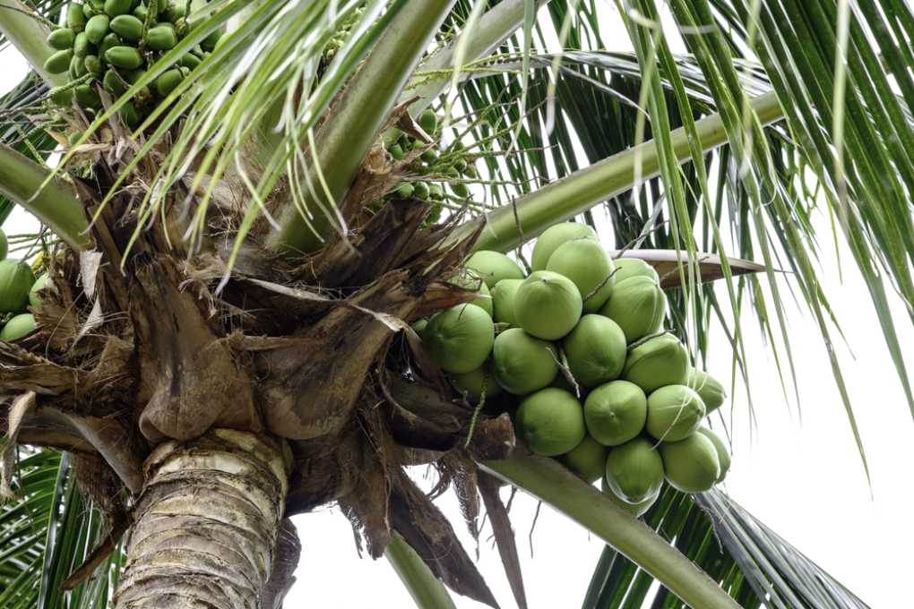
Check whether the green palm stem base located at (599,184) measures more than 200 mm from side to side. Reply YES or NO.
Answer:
NO.
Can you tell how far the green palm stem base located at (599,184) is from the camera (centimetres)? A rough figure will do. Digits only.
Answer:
357
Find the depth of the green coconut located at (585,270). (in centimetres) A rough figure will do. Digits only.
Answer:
340
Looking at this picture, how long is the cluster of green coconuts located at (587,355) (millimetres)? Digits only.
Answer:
925
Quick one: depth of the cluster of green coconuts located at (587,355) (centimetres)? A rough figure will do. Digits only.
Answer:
333
